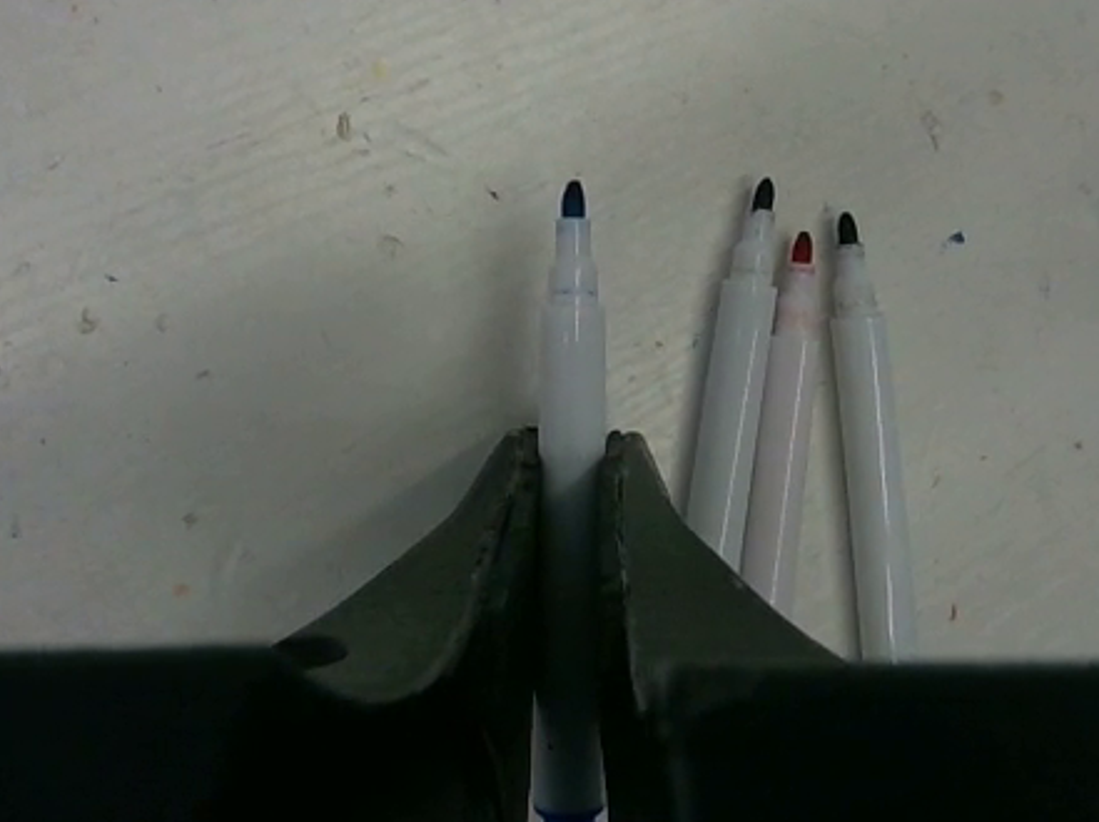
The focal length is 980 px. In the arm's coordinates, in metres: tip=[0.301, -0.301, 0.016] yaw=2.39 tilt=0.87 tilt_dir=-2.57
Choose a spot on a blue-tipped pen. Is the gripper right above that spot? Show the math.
Blue-tipped pen: pixel (571, 307)
Where the gripper would land: (582, 442)
Offset right in the image: about -0.006 m
Offset up in the image: about 0.022 m
Image right, in the arm's axes = (cos(yaw), sin(yaw)) = (cos(2.39), sin(2.39)) = (-0.731, 0.683)
Image up, in the arm's axes = (-sin(yaw), cos(yaw)) = (-0.683, -0.731)
Move = offset right * image right + offset up * image up = -0.006 * (-0.731, 0.683) + 0.022 * (-0.683, -0.731) = (-0.011, -0.020) m
Goal = tip + move = (0.301, -0.301) + (-0.011, -0.020) = (0.290, -0.321) m
Length of the move = sqrt((-0.011)^2 + (-0.020)^2) = 0.023 m
Lined up (within 0.02 m)? 0.023 >= 0.02, so no
